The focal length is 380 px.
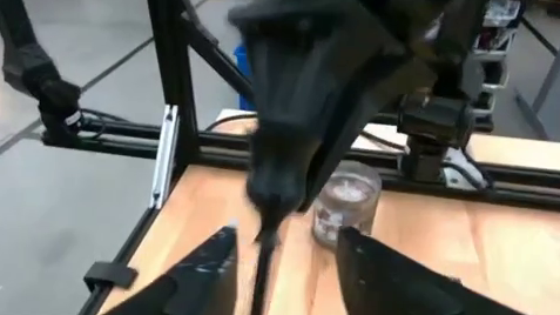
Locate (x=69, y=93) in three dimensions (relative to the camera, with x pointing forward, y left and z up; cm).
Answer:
(62.1, 35.5, 10.8)

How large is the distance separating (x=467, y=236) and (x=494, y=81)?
6.048 ft

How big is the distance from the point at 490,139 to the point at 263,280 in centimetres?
65.0

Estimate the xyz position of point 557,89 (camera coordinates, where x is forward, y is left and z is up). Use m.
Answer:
(2.370, -1.606, 0.389)

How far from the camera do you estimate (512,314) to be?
6.4 centimetres

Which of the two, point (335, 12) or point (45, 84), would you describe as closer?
point (335, 12)

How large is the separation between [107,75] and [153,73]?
0.326m

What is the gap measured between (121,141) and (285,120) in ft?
1.894

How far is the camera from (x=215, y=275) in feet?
0.239

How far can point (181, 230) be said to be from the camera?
0.502 metres

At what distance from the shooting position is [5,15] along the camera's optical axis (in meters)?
0.529

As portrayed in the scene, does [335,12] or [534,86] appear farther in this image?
[534,86]

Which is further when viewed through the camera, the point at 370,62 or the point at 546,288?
the point at 546,288

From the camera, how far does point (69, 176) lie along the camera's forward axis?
6.079 feet

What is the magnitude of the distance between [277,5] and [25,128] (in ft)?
8.452

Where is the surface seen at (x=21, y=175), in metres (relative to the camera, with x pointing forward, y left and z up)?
(1.848, 1.329, -0.092)

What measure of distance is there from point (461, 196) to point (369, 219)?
0.610 ft

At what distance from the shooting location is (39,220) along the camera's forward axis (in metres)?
1.598

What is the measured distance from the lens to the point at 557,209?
21.50 inches

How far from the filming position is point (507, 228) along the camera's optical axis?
520mm

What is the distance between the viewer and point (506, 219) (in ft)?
1.751

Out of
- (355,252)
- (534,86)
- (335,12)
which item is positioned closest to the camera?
(355,252)

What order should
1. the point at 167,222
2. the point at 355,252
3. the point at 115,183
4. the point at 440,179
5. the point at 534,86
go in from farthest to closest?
the point at 534,86 > the point at 115,183 > the point at 440,179 > the point at 167,222 > the point at 355,252
